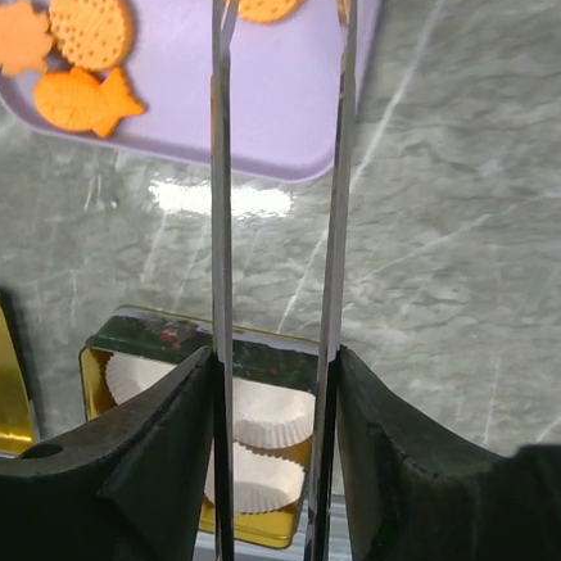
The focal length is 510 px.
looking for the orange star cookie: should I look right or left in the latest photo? Left
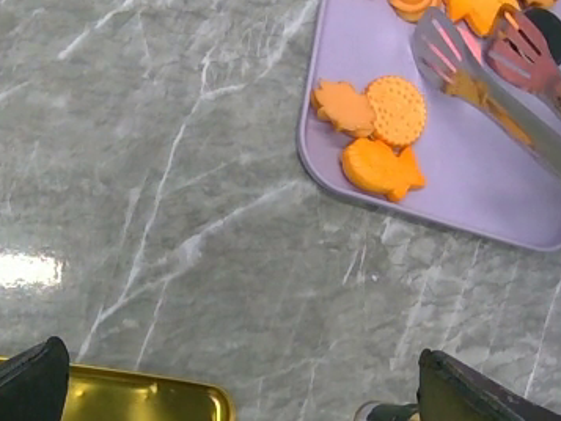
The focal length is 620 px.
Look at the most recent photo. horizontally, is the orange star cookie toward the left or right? Right
